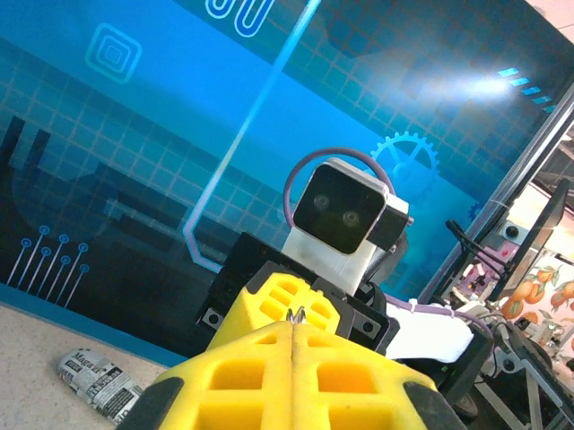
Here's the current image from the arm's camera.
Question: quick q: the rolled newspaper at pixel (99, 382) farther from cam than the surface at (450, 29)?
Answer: no

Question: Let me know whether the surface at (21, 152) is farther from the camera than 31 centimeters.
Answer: yes

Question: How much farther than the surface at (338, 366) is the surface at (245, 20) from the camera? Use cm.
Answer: approximately 50.7 centimeters

